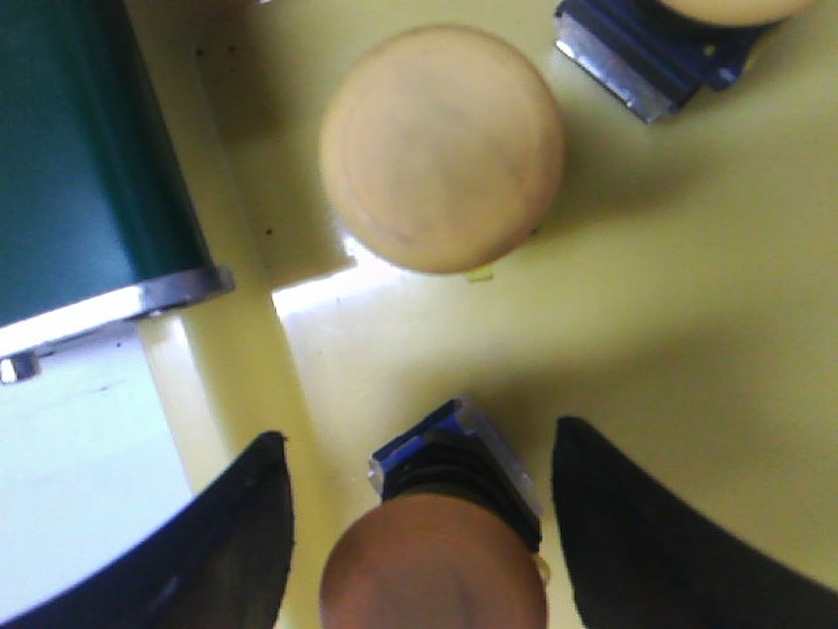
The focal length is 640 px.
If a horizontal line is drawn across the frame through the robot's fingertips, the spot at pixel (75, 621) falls below it.
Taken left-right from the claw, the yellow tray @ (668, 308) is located 2.6in to the right.
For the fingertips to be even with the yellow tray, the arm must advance 2.5in.
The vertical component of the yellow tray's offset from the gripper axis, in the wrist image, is 0.3in up.
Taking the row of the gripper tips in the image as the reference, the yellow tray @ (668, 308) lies above it.
